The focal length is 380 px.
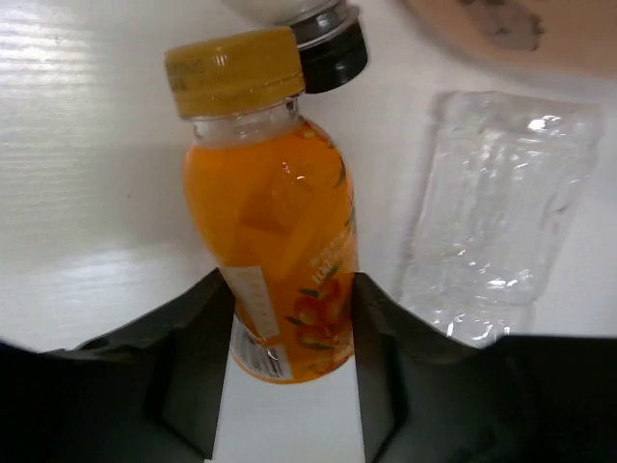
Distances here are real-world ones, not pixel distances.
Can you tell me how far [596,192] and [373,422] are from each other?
259 mm

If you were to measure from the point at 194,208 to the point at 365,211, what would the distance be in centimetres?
10.2

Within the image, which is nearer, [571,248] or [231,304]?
[231,304]

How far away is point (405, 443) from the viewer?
7.0 cm

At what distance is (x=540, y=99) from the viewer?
0.206 meters

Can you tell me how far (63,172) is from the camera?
133 millimetres

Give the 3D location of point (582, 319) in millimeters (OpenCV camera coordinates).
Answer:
(238, 73, 325)

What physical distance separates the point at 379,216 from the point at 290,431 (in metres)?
0.146

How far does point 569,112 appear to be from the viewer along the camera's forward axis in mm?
218

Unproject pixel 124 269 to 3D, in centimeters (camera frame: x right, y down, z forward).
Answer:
(-7.6, 1.4, 15.5)

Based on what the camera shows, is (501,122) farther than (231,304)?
Yes

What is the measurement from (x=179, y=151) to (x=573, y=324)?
34.6 centimetres

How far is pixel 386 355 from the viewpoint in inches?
3.05

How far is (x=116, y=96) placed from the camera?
0.130m

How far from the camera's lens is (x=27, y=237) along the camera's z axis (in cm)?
13.7

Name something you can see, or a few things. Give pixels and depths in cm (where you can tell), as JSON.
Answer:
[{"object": "orange bottle", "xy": [275, 231], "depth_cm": 10.4}, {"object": "bin", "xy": [521, 29]}]

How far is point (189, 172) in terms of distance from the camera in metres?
0.106

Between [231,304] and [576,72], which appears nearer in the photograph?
[231,304]
